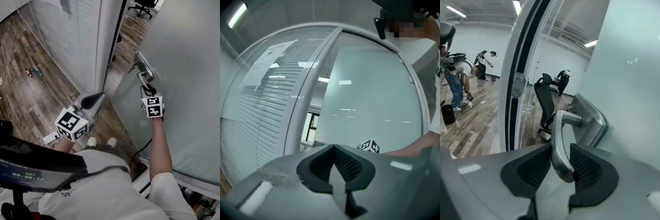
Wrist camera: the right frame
Which of the black office chair located at (545, 101) and the spot at pixel (542, 56) is at the front, depth-wise?
(A) the black office chair located at (545, 101)
(B) the spot at pixel (542, 56)
(A) the black office chair located at (545, 101)
Is the spot at pixel (581, 80) more distant from the camera than 3 m?
(A) No
(B) Yes
(B) Yes
How much is the distance from the spot at pixel (568, 29) to the black office chair located at (545, 101)?
(A) 1.85 m
(B) 3.73 m
(B) 3.73 m
Measured from the camera, is the spot at pixel (574, 54) farther than the spot at pixel (557, 36)?
(A) No
(B) Yes
(B) Yes
Of the spot at pixel (568, 29) and the spot at pixel (591, 31), is the latter farther from the camera?
(A) Yes
(B) No
(B) No
